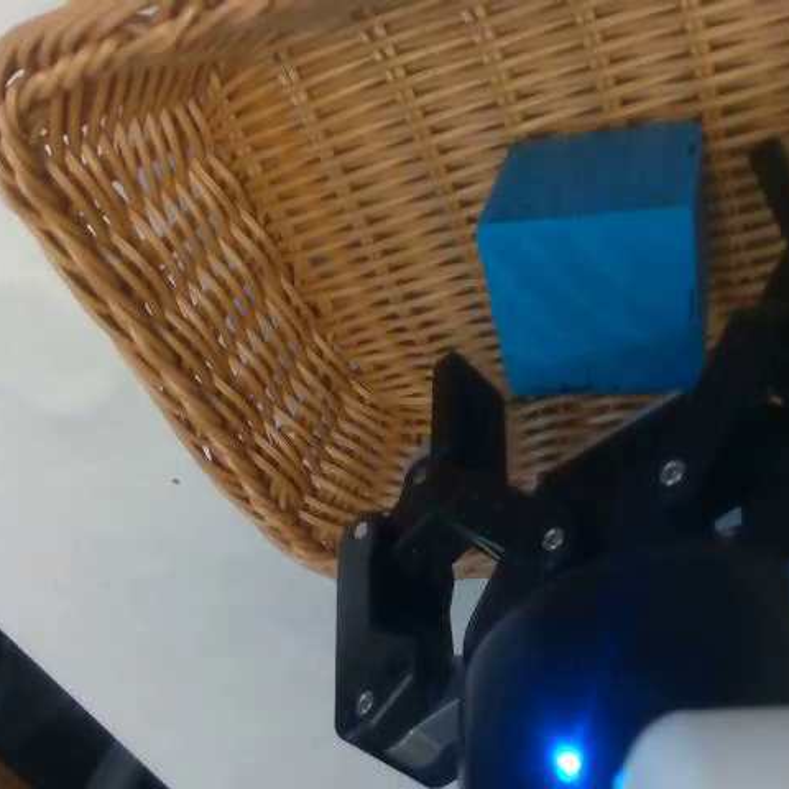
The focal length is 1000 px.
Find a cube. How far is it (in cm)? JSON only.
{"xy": [595, 257], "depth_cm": 22.7}
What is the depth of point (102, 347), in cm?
37.3
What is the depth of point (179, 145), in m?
0.282
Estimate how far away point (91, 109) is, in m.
0.253
